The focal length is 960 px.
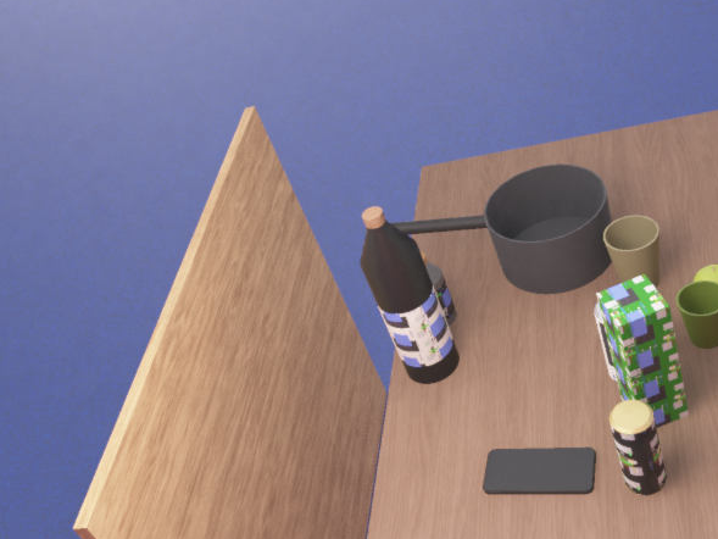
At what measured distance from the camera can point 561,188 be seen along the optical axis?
164.9 centimetres

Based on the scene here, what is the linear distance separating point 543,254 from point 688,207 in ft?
0.970

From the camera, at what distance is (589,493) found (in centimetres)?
125.7

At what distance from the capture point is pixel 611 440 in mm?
1309

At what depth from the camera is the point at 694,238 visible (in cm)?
154.8

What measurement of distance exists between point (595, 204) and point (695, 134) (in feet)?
0.935

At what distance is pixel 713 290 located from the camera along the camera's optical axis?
136.3 cm

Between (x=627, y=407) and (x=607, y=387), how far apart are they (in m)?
0.209

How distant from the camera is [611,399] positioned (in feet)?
4.468

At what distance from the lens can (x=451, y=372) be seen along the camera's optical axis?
1500 mm

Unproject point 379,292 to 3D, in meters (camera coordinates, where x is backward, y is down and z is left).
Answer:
(-1.390, 0.033, -0.030)

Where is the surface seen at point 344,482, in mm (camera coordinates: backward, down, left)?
(-2082, 459, 31)

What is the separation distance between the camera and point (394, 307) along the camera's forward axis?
4.596ft

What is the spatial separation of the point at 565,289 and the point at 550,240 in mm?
108

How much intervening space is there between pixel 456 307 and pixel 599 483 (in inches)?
17.15

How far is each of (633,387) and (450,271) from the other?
0.507 meters

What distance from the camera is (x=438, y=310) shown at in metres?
1.441

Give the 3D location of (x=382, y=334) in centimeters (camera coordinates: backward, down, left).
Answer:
(-263.3, 17.8, -6.4)
